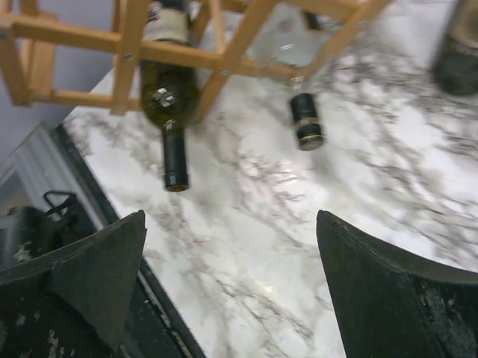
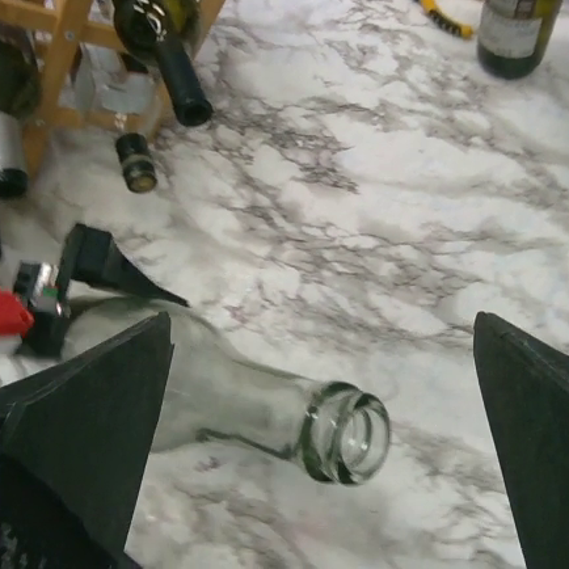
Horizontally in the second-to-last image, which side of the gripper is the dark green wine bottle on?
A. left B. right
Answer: B. right
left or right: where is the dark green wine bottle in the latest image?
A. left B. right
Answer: A. left
